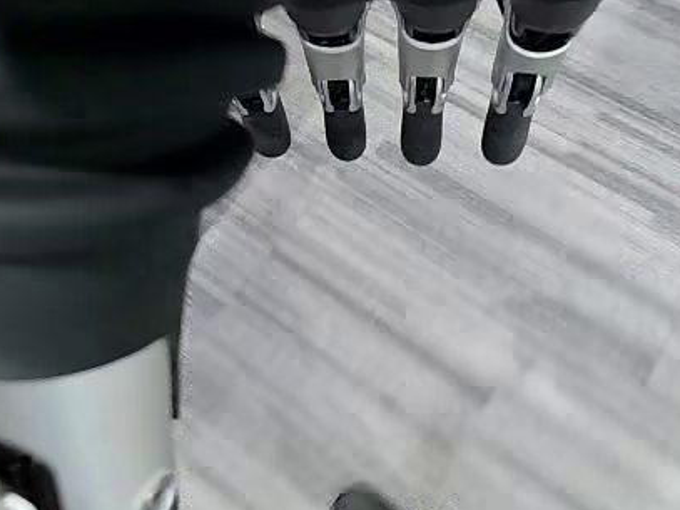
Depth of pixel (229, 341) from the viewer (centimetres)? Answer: Roughly 64.8 centimetres.
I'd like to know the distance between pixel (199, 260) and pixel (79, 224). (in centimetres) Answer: Approximately 66.1 centimetres.
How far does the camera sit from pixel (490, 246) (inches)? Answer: About 25.2 inches from the camera.
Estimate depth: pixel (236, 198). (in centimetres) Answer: The camera is 73.5 centimetres from pixel (236, 198).
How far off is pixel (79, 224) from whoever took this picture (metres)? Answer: Around 0.062 metres.
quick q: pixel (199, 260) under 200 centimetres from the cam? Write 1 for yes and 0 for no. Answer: 1
